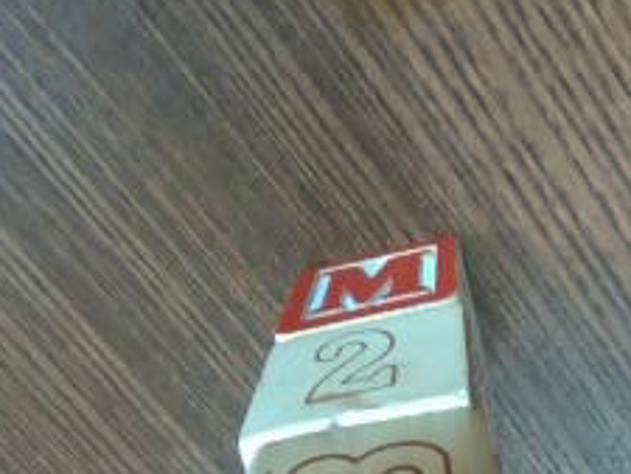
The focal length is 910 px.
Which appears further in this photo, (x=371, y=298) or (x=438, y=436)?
(x=371, y=298)

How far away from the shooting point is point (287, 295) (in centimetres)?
16.0

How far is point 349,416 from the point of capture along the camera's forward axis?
109 millimetres

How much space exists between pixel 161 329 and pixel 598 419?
0.088 metres

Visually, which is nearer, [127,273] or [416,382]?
[416,382]

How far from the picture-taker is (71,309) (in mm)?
182

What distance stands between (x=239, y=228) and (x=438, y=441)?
0.081 m

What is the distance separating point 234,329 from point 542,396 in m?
0.062

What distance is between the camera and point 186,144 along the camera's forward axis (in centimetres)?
16.7

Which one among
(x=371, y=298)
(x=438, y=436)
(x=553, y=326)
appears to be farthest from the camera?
(x=553, y=326)

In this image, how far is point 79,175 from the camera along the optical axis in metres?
0.172

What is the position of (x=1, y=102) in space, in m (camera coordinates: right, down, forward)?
(-0.055, -0.024, 0.169)

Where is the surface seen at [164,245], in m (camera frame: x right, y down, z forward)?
(-0.028, 0.002, 0.174)

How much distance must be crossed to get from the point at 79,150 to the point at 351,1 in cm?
5.6

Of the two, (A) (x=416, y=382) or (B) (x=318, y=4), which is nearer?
(A) (x=416, y=382)

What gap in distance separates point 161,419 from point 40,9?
8.1cm

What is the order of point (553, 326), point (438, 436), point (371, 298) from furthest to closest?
point (553, 326)
point (371, 298)
point (438, 436)

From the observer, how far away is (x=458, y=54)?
0.509ft

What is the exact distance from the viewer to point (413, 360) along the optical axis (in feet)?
0.390

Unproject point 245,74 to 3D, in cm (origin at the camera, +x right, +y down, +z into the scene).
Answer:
(-1.1, -2.8, 16.1)

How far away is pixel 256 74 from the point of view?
0.161 m

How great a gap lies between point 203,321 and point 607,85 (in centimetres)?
8.6

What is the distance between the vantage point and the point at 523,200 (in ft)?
0.531
